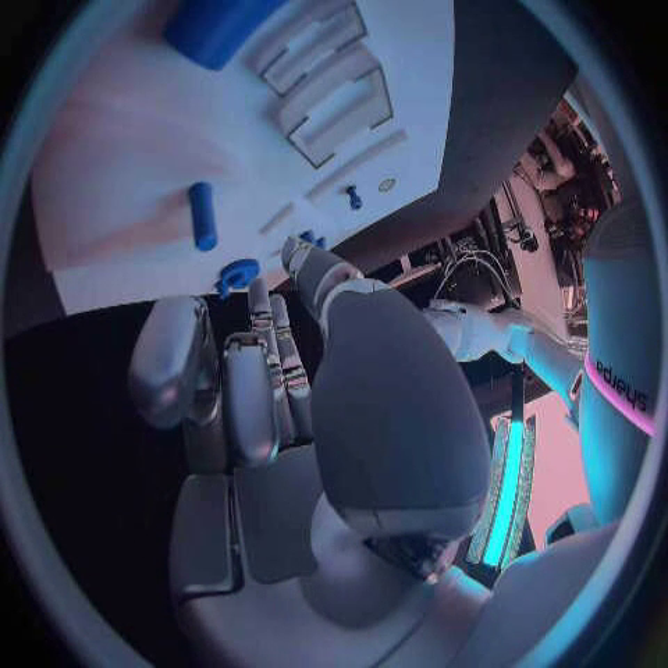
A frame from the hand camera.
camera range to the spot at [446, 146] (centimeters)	16
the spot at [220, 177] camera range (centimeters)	11
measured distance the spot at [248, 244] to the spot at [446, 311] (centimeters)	41
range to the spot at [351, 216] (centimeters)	25
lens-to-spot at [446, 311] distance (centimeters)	38
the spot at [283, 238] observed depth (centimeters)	23
